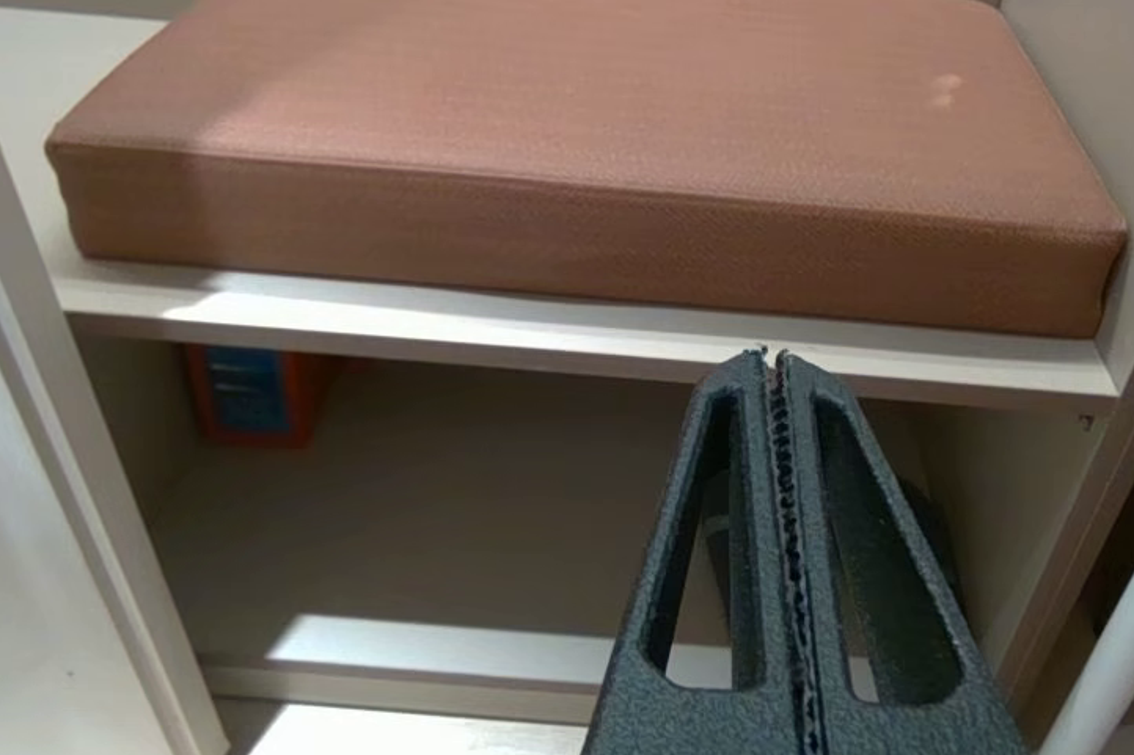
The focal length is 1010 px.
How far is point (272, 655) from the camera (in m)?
0.887
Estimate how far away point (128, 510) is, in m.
0.676
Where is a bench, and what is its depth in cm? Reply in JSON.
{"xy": [603, 138], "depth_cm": 66.2}
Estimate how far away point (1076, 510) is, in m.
0.709
